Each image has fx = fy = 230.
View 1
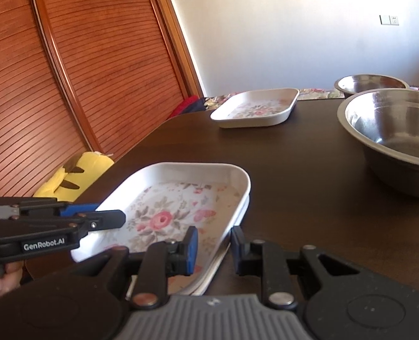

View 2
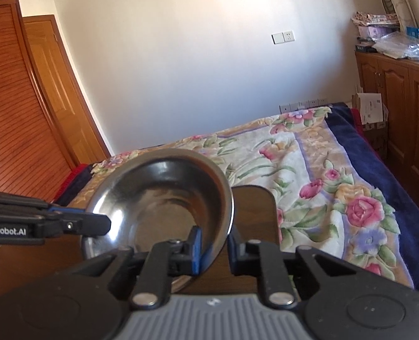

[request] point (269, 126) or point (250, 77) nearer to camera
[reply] Going with point (269, 126).
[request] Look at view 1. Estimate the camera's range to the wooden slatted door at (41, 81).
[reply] Maybe 65.5 centimetres.
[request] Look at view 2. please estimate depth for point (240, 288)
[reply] It's about 16.4 centimetres away.
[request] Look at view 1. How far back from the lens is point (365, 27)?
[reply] Roughly 127.0 centimetres from the viewpoint.
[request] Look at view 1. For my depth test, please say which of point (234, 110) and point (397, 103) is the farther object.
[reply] The more distant is point (234, 110).
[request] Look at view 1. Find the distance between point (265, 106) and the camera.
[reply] Roughly 41.6 centimetres.
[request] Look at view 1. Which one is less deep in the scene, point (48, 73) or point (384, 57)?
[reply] Point (48, 73) is closer to the camera.
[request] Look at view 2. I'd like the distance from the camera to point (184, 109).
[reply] Roughly 198.4 centimetres.
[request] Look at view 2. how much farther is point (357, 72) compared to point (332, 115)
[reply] 55.8 centimetres behind.
